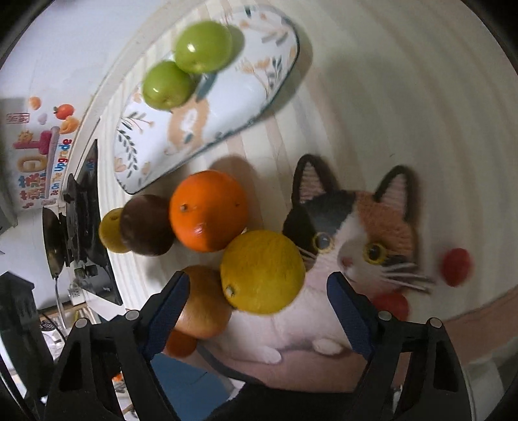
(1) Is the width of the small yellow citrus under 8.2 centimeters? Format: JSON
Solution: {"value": true}
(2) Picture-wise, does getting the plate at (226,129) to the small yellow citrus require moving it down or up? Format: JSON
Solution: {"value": "down"}
